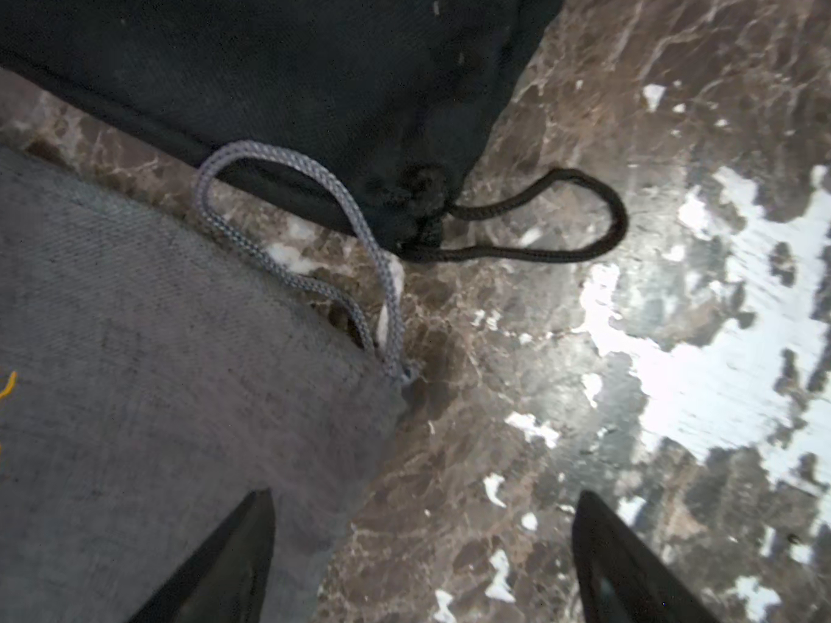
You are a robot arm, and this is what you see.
So is the grey pouch at column 38, row 388 left of the fingers, or right of them? Reply in plain English.
Answer: The grey pouch at column 38, row 388 is positioned to the gripper's left.
